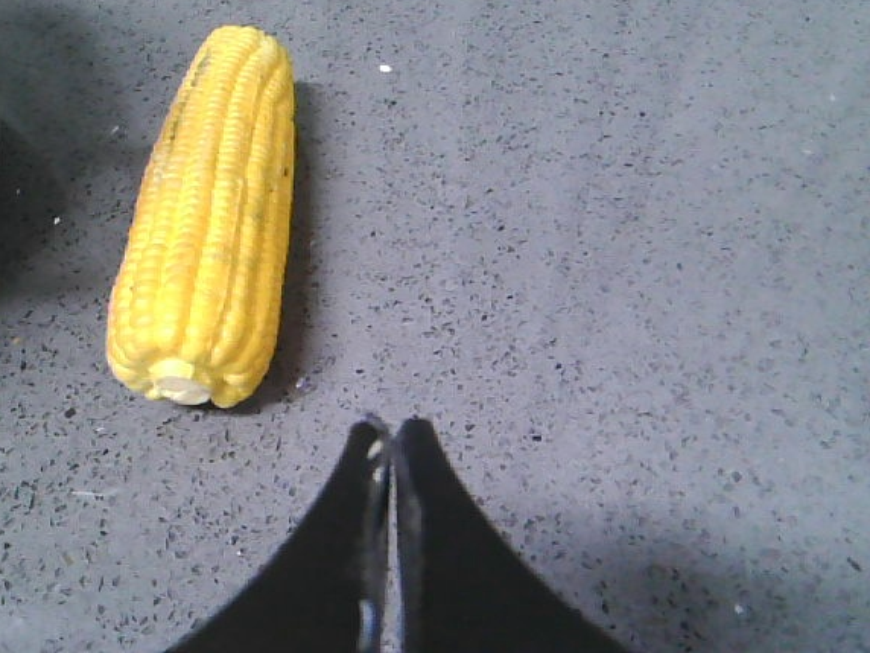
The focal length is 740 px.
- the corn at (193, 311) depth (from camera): 0.210 m
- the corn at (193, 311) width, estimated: 0.048 m
